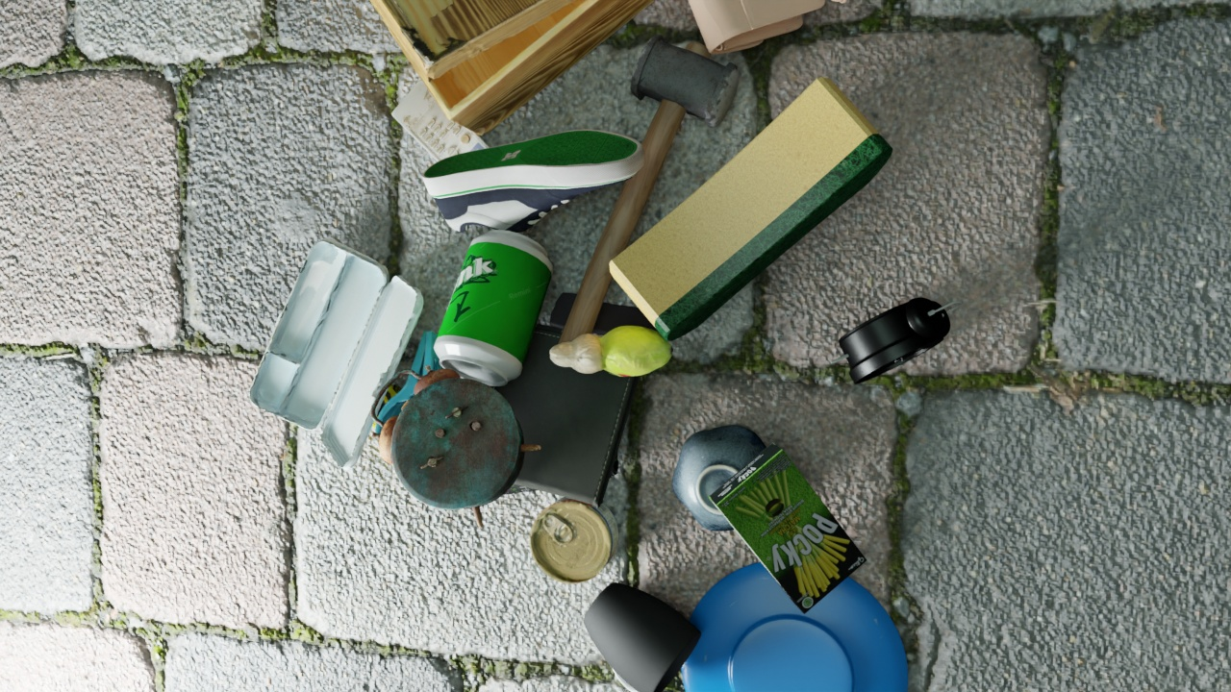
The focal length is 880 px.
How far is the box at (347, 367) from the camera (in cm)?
94.8
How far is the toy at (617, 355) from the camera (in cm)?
82.9
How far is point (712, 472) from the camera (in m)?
0.844
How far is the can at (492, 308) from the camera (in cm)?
87.4
